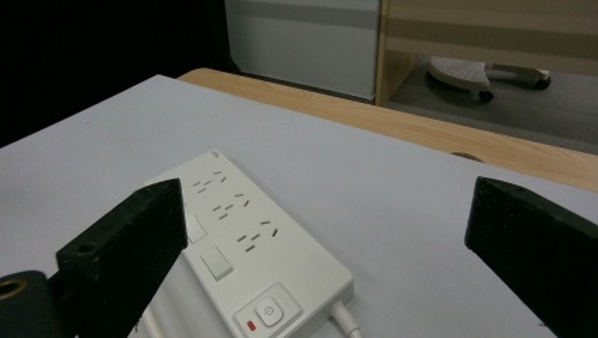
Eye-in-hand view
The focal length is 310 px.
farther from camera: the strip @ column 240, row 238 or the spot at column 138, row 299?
strip @ column 240, row 238
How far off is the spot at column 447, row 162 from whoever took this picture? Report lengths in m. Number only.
0.327
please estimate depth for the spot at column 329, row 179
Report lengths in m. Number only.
0.324
